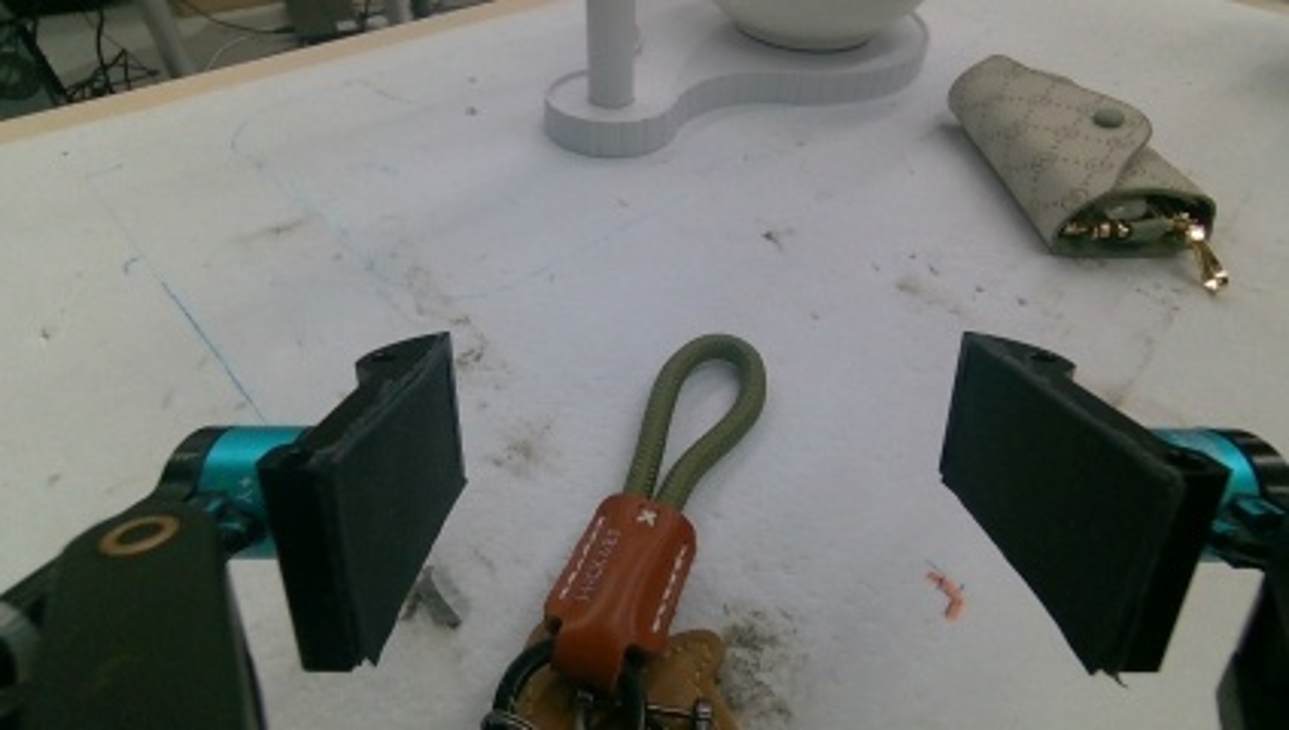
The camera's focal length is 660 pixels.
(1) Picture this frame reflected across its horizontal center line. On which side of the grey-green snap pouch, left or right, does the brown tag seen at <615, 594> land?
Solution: left
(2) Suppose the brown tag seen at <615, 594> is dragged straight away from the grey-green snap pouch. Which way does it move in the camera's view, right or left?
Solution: left
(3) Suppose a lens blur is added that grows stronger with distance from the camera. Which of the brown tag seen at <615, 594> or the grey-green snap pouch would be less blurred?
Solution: the brown tag
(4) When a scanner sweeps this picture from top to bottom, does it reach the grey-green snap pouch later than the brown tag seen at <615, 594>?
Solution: no
